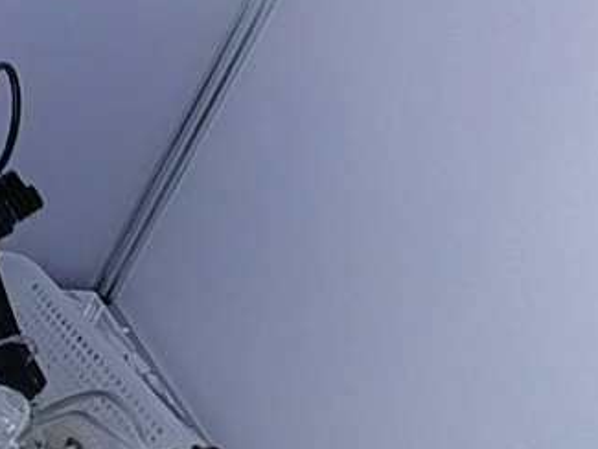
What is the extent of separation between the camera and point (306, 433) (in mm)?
741

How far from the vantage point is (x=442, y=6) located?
702 millimetres

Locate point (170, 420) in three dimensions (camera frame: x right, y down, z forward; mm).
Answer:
(-128, 205, 630)

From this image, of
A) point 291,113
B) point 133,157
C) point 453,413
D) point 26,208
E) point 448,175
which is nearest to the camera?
point 26,208

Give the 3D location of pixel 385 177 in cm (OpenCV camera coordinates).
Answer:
(10.0, -5.3, 72.8)

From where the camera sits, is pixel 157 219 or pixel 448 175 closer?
pixel 448 175

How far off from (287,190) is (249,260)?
0.11 metres

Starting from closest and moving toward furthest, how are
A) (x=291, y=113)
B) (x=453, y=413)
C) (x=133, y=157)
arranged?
(x=453, y=413)
(x=291, y=113)
(x=133, y=157)

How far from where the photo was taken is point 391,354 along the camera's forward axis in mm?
692

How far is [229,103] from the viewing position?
35.44 inches

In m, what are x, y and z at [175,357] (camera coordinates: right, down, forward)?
(-0.173, 0.194, 0.893)

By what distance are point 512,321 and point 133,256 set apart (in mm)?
604

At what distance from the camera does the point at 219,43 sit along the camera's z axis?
889 mm

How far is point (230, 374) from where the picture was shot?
827 millimetres

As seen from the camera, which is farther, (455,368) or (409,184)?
(409,184)

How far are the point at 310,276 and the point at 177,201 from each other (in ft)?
0.91

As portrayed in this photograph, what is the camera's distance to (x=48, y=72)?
74.2cm

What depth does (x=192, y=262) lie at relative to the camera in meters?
0.90

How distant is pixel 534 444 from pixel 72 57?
699 mm

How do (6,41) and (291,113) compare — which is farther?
(291,113)

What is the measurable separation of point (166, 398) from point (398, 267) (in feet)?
1.22

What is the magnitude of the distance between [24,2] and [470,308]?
2.006ft

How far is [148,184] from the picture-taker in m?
0.95
